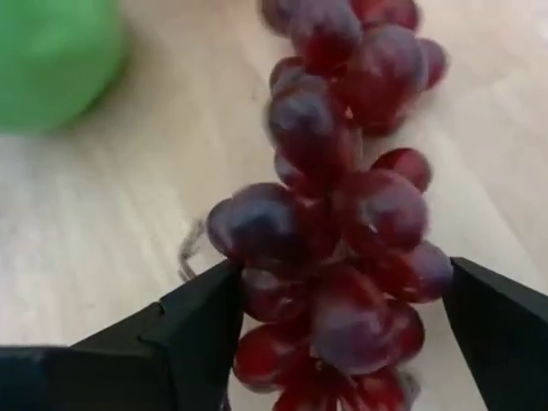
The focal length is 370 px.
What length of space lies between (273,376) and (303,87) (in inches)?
2.84

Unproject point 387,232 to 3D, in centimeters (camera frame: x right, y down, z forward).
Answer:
(2.5, 0.6, 8.0)

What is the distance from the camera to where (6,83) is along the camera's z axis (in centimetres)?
11.1

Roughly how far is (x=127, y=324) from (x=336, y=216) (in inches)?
1.94

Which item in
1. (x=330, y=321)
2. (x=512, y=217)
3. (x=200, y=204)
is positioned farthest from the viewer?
(x=200, y=204)

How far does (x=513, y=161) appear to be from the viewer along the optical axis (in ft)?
0.383

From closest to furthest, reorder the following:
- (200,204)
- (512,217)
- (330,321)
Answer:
1. (330,321)
2. (512,217)
3. (200,204)

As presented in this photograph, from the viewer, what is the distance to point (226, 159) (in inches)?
5.49

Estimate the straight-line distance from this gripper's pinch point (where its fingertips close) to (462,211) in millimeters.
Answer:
46

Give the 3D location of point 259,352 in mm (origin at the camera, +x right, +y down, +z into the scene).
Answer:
(-3, 37, 93)

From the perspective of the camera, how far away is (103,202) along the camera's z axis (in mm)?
146

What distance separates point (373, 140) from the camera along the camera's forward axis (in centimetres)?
12.8

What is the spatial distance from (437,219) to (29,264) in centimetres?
14.9

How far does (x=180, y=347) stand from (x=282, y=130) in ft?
0.171

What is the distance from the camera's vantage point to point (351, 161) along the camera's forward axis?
94 millimetres

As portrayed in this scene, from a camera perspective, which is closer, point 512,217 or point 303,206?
point 303,206

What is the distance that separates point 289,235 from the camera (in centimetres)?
8.7

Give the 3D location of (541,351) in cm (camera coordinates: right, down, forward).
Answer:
(4.8, 2.6, 6.2)

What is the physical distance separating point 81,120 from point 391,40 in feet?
0.411

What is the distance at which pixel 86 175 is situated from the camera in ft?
0.494

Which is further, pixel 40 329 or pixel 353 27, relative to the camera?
pixel 40 329

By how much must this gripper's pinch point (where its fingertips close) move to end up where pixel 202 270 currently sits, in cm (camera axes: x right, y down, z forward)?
(-4.5, 0.3, 2.3)

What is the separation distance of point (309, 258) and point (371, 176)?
0.024 m

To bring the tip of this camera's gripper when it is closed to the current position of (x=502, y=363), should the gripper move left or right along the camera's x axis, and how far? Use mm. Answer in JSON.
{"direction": "right", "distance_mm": 28}

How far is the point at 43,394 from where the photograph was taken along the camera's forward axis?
0.039 m

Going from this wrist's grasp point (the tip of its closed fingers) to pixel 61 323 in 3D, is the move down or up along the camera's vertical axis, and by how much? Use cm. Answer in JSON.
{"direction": "down", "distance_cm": 2.3}

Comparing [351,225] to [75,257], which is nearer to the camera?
[351,225]
